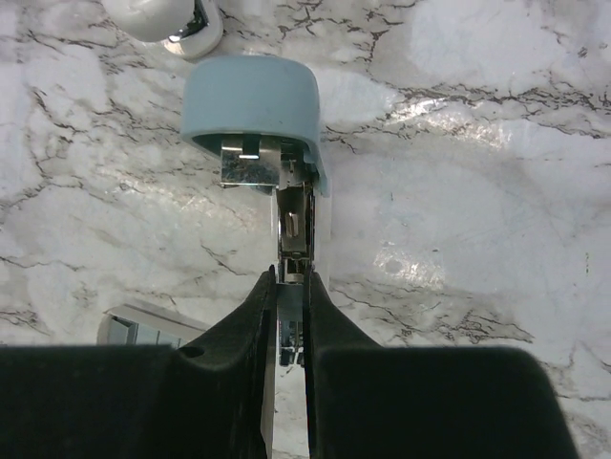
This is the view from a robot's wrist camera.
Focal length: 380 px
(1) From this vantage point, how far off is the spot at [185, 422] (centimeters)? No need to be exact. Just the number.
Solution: 5
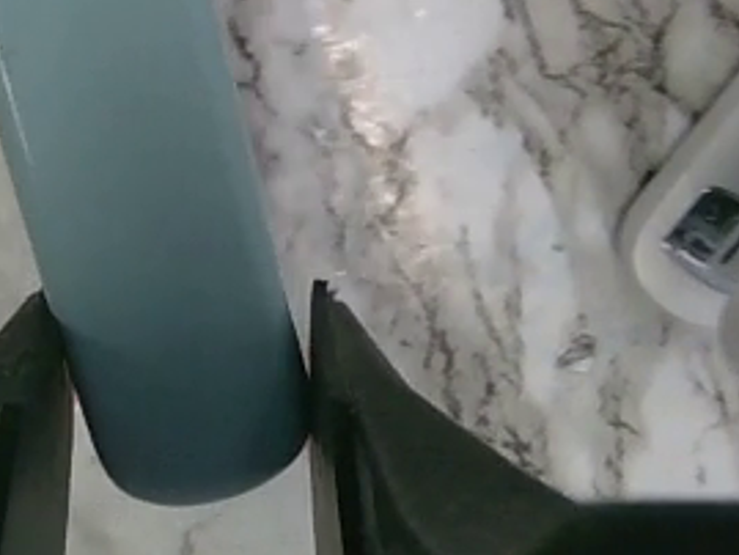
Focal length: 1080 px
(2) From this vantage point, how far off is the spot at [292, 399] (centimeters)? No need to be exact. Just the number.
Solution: 14
